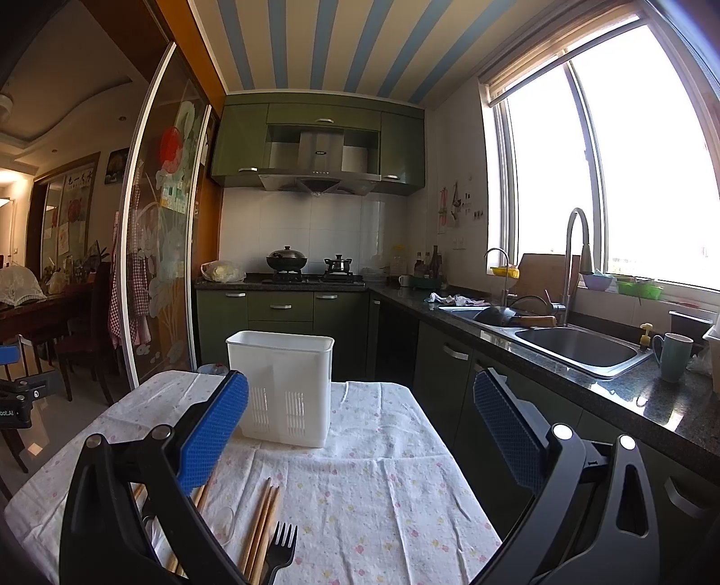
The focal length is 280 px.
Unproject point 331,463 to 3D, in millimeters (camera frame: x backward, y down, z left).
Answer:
(-323, 222, 34)

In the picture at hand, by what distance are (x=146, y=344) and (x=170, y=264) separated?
20.67 inches

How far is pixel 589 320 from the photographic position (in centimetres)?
78.0

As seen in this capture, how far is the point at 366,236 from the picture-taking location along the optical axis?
2.527 m

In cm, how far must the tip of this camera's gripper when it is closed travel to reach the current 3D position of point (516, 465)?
8.2

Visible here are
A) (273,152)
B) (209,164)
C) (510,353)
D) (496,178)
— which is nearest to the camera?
(510,353)

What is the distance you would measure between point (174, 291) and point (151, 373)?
1.840ft

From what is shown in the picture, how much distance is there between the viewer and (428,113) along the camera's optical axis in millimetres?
2034

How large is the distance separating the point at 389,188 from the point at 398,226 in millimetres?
398

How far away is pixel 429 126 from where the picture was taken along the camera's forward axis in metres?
2.047

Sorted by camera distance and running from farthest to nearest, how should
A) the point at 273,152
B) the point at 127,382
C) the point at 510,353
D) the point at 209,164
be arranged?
the point at 273,152 > the point at 209,164 > the point at 127,382 > the point at 510,353

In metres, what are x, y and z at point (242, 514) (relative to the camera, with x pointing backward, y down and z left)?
(-0.215, 0.238, 0.126)

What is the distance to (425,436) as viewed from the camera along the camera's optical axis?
1.302 feet

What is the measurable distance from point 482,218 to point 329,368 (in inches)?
61.29

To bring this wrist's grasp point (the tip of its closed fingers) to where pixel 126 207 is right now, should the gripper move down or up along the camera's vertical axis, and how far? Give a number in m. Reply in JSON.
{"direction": "up", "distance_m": 0.426}

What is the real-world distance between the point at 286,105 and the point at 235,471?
242.2cm

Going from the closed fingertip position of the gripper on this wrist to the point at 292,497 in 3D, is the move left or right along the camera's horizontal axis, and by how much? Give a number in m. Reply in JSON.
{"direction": "left", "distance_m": 0.077}

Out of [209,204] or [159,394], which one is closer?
[159,394]

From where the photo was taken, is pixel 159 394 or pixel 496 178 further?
pixel 496 178

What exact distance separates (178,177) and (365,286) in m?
1.503

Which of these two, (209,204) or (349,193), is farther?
(349,193)

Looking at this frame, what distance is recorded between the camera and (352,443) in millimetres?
381

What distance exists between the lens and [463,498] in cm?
25.2

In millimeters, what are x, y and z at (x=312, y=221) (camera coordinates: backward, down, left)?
(-2412, -681, 404)

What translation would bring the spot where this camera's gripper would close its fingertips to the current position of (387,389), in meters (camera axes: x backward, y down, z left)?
(-0.450, 0.162, -0.063)

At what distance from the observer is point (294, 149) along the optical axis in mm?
2249

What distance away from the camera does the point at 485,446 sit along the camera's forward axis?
24.39 inches
